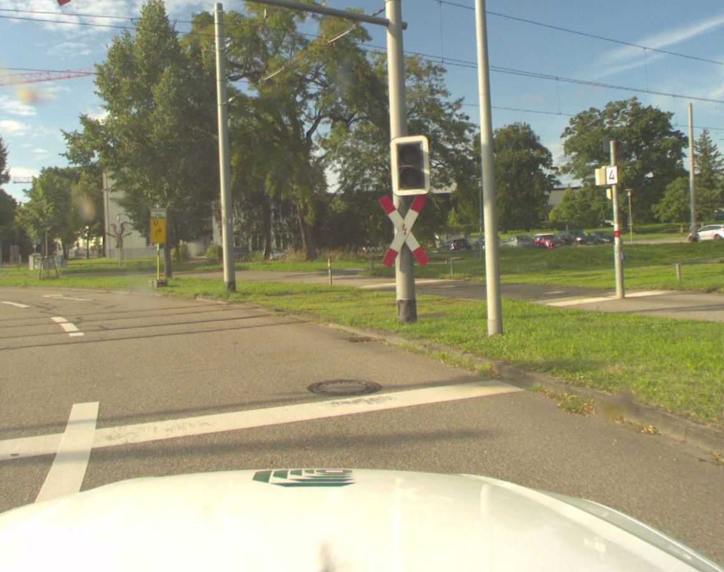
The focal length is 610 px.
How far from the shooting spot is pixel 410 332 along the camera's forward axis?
9.61m

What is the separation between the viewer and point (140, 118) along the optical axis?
22.0 m

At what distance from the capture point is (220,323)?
460 inches

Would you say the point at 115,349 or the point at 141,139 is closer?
the point at 115,349

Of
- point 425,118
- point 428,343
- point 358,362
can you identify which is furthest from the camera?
point 425,118

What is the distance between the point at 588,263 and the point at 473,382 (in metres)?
24.0

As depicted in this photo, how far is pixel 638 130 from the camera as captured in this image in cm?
7166

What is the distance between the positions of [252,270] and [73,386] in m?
23.9

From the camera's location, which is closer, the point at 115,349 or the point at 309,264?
the point at 115,349

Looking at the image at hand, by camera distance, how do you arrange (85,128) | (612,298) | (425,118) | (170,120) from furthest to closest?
(425,118)
(85,128)
(170,120)
(612,298)

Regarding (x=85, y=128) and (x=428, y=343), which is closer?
(x=428, y=343)

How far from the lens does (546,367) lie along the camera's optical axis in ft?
21.8

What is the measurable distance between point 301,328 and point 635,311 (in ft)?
18.5

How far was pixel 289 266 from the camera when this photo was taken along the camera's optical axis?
3009 cm

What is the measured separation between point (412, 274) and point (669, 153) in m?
64.0

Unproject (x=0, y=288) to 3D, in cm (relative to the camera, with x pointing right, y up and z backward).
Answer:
(-1763, -15, -2777)

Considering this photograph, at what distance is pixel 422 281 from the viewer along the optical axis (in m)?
21.1

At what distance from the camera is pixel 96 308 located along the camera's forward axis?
603 inches

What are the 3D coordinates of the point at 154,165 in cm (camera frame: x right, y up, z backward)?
(-758, 429, -2102)

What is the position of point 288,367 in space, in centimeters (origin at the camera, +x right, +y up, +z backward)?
(-95, -98, -756)

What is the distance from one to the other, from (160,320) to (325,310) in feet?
11.6

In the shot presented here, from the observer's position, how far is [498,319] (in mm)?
10595

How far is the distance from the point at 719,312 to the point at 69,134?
923 inches
